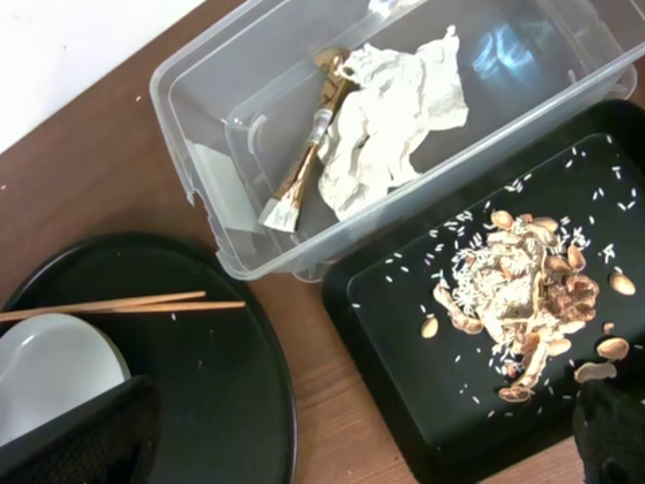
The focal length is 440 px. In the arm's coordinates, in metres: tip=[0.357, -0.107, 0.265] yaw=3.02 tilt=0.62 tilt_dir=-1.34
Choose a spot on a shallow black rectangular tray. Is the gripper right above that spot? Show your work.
Shallow black rectangular tray: pixel (466, 434)
Going straight down, the gripper lands at: (447, 333)
Offset right in the image ~ 0.014 m
Offset up in the image ~ -0.078 m
Image right, in the arm's axes = (cos(yaw), sin(yaw)) = (cos(3.02), sin(3.02)) = (-0.993, 0.121)
Image up, in the arm's axes = (-sin(yaw), cos(yaw)) = (-0.121, -0.993)
Move = offset right * image right + offset up * image up = 0.014 * (-0.993, 0.121) + (-0.078) * (-0.121, -0.993) = (-0.004, 0.079) m
Goal = tip + move = (0.357, -0.107) + (-0.004, 0.079) = (0.353, -0.028) m
Distance to move = sqrt((-0.004)**2 + 0.079**2) = 0.079 m
Lined up (within 0.02 m)? 0.079 >= 0.02, so no
